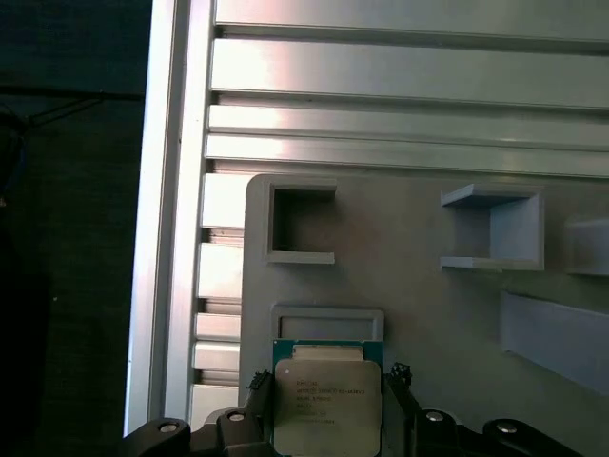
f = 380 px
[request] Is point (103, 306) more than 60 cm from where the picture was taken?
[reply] yes
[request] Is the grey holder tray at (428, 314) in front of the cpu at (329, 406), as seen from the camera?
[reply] no
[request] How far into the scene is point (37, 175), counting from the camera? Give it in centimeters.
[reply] about 107.8 cm
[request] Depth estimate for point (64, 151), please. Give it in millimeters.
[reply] about 1078 mm
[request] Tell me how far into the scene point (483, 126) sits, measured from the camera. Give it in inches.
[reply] about 8.5 in
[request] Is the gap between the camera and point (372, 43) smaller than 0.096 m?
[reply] no
